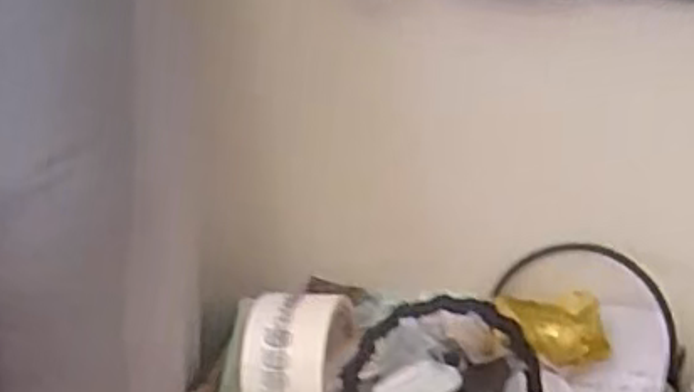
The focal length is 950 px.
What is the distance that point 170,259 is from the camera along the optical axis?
2.010 ft

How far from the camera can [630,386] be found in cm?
65.7

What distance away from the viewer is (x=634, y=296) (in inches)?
26.37

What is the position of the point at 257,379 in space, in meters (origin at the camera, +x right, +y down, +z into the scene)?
(-0.060, 0.124, 0.636)

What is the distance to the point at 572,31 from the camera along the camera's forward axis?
0.578 metres

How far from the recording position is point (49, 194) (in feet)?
2.098

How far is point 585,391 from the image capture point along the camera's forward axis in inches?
26.46

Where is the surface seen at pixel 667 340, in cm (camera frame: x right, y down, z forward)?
(23.2, 10.4, 66.7)

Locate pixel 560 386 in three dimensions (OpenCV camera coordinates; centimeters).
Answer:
(15.0, 13.3, 65.0)

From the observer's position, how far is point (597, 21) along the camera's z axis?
588mm

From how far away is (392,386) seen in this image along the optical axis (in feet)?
2.007

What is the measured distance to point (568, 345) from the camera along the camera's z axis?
2.160ft
